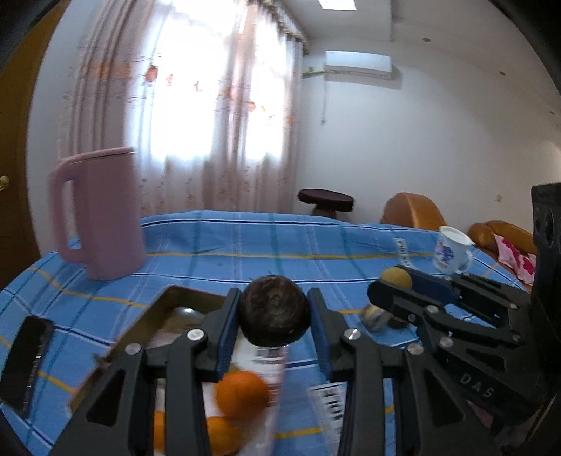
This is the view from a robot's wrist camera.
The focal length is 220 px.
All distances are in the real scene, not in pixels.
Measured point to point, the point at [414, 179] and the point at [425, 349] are 2661 mm apart.
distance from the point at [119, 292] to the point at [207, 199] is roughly 1212 mm
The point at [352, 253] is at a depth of 442 mm.
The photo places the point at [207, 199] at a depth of 1395 mm.
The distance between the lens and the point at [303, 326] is 104 mm.
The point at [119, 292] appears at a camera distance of 259 mm.
